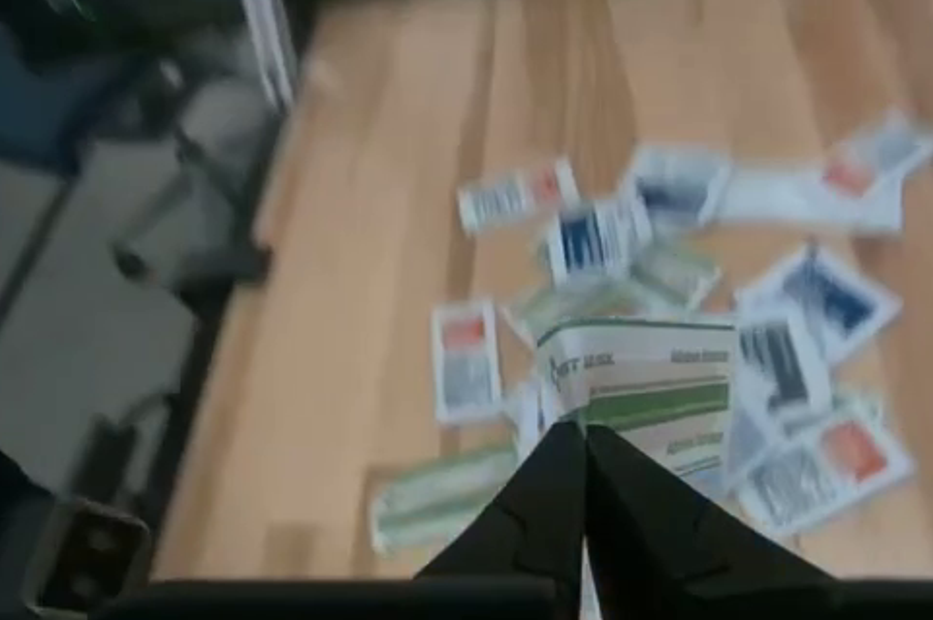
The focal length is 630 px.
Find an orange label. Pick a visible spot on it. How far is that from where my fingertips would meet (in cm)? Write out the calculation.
Where the fingertips would meet: pixel (584, 448), depth ≈ 10.9 cm
Orange label: pixel (852, 446), depth ≈ 23.7 cm
Ahead = object depth - fingertip depth = 23.7 - 10.9 = 12.8 cm
Right of the fingertips ≈ 11.4 cm
Down from the fingertips ≈ 2.1 cm
Total distance = √(ahead² + right² + down²) = √(12.8² + 11.4² + 2.1²) = 17.3 cm
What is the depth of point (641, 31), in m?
0.384
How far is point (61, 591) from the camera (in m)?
0.240
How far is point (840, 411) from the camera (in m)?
0.243
